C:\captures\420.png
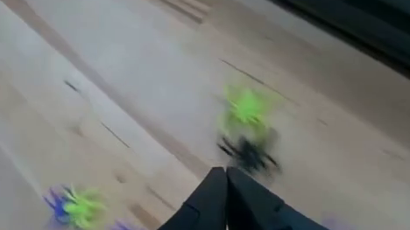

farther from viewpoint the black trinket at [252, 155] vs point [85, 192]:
point [85, 192]
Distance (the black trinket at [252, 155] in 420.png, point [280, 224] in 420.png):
8.2 centimeters
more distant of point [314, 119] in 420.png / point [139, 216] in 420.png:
point [139, 216] in 420.png
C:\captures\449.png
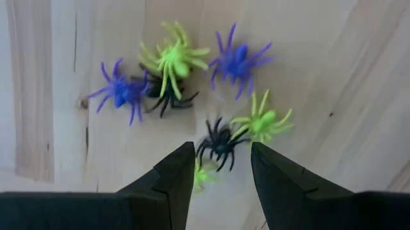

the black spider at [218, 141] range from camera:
12.0 centimeters
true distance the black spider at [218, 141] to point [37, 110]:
10.3 centimeters
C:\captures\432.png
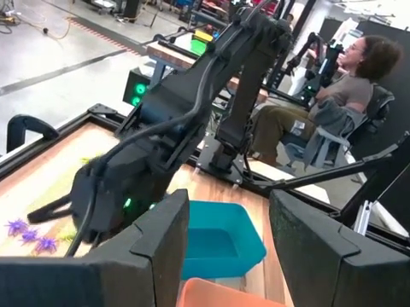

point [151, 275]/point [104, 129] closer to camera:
point [151, 275]
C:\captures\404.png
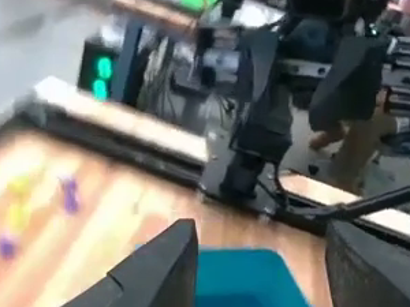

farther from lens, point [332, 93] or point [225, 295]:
point [225, 295]
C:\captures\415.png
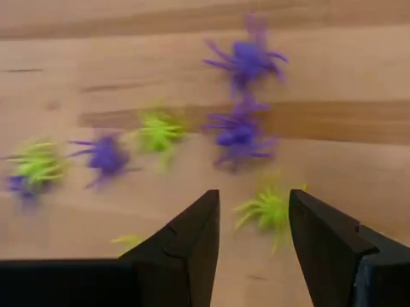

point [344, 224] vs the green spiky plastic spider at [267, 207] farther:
the green spiky plastic spider at [267, 207]
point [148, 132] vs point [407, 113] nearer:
point [407, 113]
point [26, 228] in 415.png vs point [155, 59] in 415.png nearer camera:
point [155, 59] in 415.png
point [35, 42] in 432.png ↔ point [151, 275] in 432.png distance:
406.7 centimeters
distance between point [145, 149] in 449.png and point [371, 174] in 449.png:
14.0 centimeters
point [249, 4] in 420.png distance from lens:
15.4 centimeters
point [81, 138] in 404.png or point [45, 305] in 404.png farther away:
point [81, 138] in 404.png
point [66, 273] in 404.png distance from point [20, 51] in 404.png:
302.1 centimeters
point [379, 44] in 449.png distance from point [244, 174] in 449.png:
9.7 centimeters
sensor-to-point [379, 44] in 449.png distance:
9.7 centimeters
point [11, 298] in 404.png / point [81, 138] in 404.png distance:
32.2 centimeters
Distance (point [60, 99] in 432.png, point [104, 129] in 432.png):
211.5 centimeters
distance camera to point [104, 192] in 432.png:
26.2 centimeters
